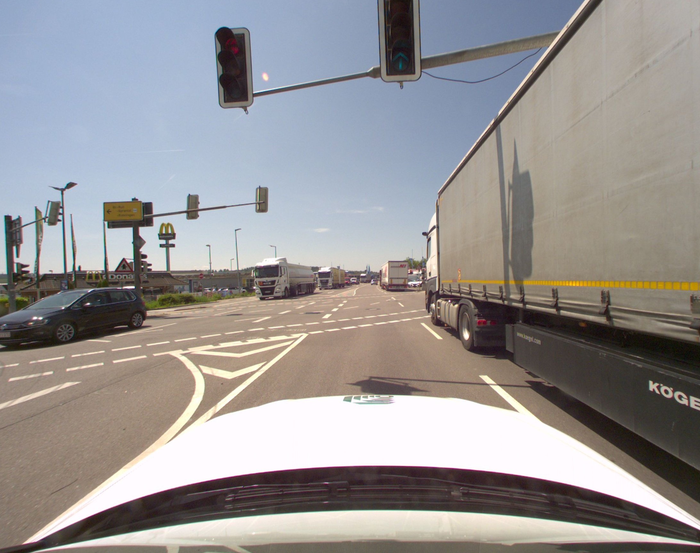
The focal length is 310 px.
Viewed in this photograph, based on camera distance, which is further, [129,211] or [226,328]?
[129,211]

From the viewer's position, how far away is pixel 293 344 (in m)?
7.44

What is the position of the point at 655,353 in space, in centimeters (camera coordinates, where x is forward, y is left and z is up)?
(260, -270, -67)

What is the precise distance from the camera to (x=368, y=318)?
12.1 m

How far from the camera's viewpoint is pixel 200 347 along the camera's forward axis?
7321 mm

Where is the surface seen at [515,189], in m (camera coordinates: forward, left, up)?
(4.19, -2.30, 1.19)

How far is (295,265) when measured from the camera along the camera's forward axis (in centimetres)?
3398

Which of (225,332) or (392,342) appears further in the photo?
(225,332)

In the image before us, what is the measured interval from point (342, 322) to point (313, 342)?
3.43 m

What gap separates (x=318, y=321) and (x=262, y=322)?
2.08m

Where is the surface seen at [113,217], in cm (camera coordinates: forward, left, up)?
(1681, 1227, 305)

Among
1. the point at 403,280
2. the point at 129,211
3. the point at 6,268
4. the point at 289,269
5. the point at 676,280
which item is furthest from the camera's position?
the point at 403,280

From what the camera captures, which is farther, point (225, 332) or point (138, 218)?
point (138, 218)

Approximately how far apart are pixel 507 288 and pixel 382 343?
3526 mm

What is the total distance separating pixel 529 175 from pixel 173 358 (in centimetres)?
689

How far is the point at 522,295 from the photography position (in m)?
4.01

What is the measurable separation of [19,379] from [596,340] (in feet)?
28.0

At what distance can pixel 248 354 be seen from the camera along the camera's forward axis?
648cm

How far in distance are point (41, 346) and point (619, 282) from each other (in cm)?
1286

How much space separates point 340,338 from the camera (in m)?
8.12

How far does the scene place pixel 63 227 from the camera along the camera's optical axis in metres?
21.5

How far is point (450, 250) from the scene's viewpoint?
7.47 meters

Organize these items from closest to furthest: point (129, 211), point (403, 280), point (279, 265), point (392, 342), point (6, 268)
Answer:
point (392, 342) < point (129, 211) < point (6, 268) < point (279, 265) < point (403, 280)
